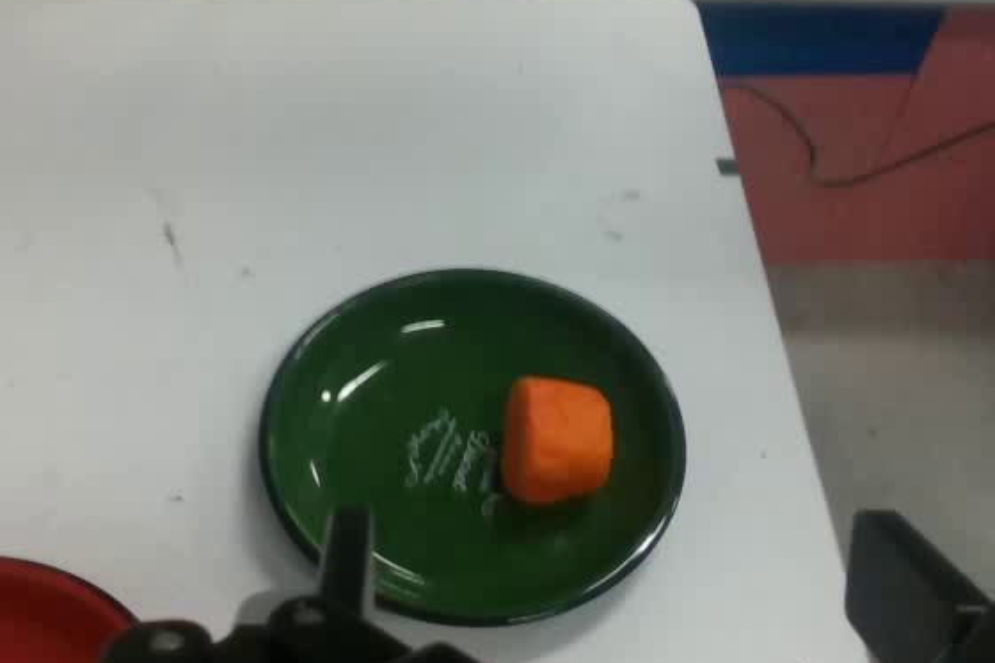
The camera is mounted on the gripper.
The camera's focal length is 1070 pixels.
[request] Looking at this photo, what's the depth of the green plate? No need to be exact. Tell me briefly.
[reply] About 60 cm.
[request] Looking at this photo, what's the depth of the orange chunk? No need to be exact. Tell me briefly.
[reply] About 53 cm.
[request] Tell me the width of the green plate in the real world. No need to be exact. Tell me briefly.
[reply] Around 22 cm, I'd say.
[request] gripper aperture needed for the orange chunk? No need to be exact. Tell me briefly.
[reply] I'd put it at 6 cm.
